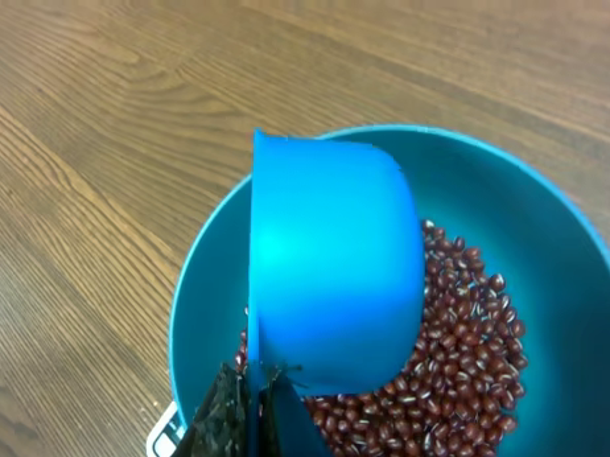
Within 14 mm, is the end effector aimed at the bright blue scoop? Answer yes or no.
No.
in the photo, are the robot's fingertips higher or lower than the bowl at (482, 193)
Lower.
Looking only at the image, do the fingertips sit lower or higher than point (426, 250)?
Lower.
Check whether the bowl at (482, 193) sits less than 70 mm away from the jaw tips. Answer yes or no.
No.
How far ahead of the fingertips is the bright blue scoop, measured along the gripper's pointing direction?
24 mm.
